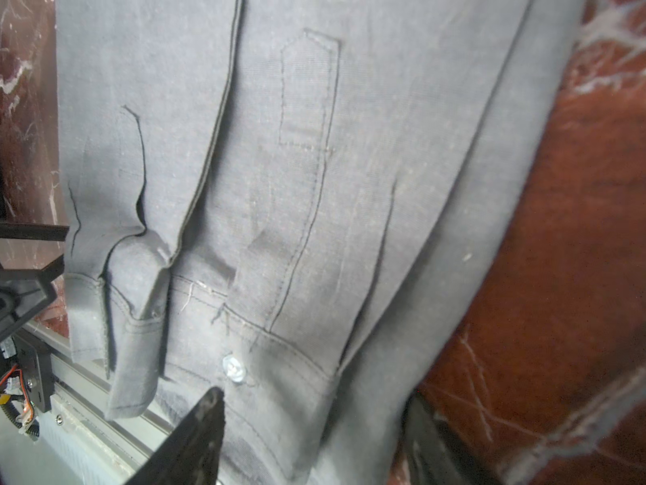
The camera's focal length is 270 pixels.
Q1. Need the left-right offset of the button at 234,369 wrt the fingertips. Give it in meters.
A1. Just about 0.031 m left.

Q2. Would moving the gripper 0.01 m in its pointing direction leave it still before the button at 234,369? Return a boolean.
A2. True

